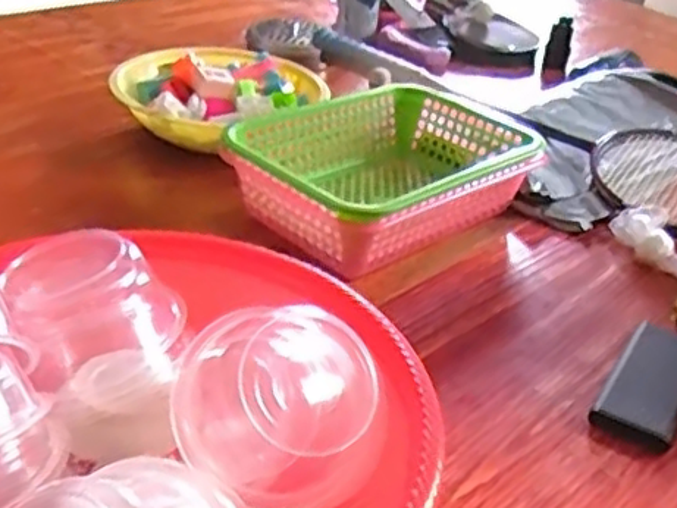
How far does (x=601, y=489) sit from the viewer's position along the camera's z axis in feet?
1.937

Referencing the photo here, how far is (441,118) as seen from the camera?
3.277ft

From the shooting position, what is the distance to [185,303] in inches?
22.60

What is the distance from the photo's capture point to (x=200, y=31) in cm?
139.4

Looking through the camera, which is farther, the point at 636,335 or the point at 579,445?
the point at 636,335

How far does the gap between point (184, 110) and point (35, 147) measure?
0.564ft

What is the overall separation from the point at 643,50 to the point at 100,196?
1195 millimetres

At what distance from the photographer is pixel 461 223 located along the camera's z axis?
88.2 centimetres

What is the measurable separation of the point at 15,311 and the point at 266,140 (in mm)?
422

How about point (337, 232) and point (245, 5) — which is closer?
point (337, 232)

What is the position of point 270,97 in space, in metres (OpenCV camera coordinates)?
(-0.082, -0.189, 1.024)

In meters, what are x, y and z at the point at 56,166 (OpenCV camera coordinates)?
(-0.308, -0.096, 0.936)

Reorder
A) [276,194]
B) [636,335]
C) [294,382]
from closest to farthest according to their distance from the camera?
[294,382]
[636,335]
[276,194]

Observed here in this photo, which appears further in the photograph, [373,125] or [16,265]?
[373,125]

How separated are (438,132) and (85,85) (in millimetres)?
491

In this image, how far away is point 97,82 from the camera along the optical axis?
115.9 centimetres

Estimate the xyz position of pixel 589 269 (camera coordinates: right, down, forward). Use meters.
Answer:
(0.259, 0.016, 0.856)

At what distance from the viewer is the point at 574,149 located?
40.51 inches

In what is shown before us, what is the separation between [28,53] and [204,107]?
0.400m

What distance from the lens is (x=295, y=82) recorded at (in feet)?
3.510

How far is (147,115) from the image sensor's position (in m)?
0.962

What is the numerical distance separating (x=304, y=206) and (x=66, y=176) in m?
0.307

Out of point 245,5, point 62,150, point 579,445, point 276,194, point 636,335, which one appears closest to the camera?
point 579,445
